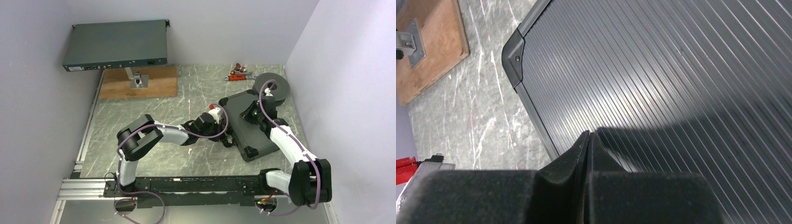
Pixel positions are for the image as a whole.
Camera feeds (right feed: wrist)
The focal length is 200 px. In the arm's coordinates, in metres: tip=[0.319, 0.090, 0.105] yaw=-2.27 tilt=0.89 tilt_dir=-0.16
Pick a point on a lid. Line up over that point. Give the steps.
Lid: pixel (657, 70)
Where the gripper would land: (593, 135)
Error right in the image ~ 0.046 m
Error up in the image ~ 0.046 m
Image right, in the arm's axes = (cos(yaw), sin(yaw)) = (cos(-2.27), sin(-2.27)) = (-0.644, -0.765)
Image up, in the arm's axes = (-sin(yaw), cos(yaw)) = (0.765, -0.644)
Move = error right * image right + error up * image up = 0.046 * (-0.644, -0.765) + 0.046 * (0.765, -0.644) = (0.006, -0.065) m
New position = tip + move = (0.319, 0.090) + (0.006, -0.065) = (0.325, 0.025) m
Distance to move = sqrt(0.006**2 + (-0.065)**2) = 0.065 m
Lined up before the move (within 0.02 m)? 0.065 >= 0.02, so no
